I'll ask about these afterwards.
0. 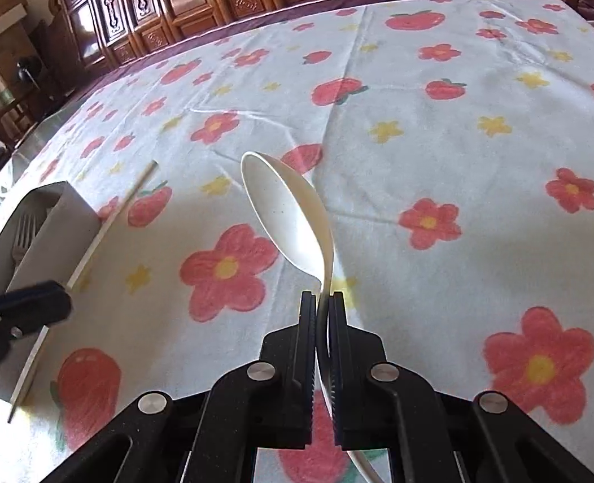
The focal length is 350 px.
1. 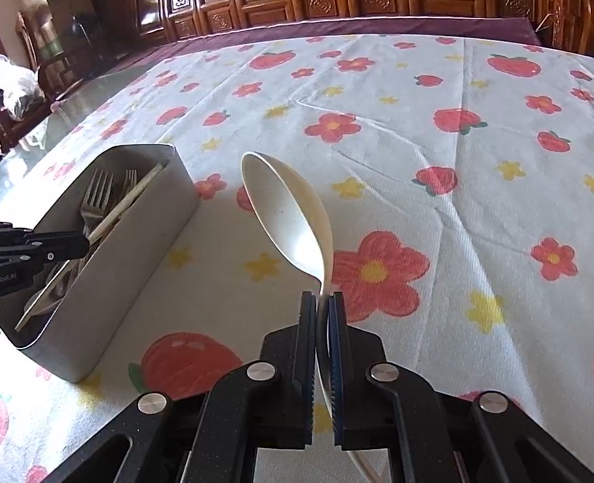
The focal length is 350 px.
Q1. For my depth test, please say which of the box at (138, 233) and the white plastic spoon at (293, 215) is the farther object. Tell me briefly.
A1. The box is further away.

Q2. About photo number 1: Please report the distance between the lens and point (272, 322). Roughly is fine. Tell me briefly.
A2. Depth: 21 cm.

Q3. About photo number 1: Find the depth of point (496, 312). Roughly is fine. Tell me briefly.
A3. Close to 17 cm.

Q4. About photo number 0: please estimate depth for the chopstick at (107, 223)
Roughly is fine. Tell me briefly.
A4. The depth is 30 cm.

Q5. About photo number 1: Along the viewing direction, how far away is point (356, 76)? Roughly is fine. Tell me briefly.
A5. That's 41 cm.

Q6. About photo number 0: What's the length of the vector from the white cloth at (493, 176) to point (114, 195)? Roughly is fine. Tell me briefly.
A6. The distance is about 34 cm.

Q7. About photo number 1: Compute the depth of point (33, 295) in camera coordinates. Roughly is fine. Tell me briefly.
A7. About 25 cm from the camera.

